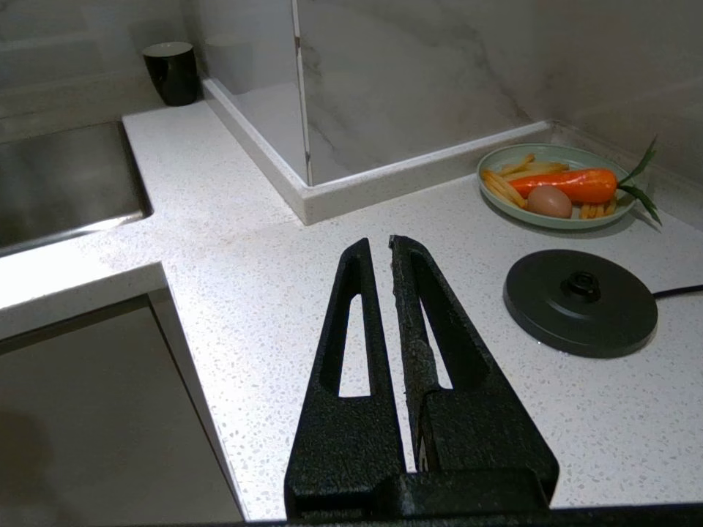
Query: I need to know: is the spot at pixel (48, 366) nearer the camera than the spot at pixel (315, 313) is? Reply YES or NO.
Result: NO.
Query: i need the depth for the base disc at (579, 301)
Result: About 441 millimetres.
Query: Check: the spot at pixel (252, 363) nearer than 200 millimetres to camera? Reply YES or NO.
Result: NO.
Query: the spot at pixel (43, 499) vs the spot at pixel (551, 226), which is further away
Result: The spot at pixel (43, 499).
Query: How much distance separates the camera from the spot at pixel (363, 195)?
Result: About 597 millimetres.
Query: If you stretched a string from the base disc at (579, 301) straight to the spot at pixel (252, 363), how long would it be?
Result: About 306 millimetres.
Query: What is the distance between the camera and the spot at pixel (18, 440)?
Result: About 591 millimetres.
